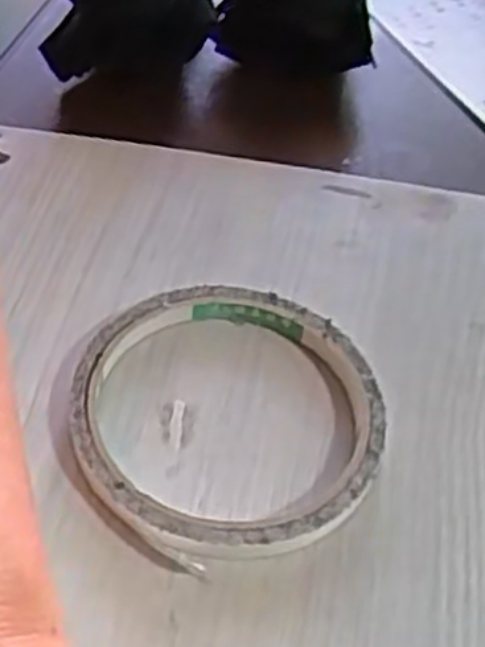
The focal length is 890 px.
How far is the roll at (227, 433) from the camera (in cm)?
25.9
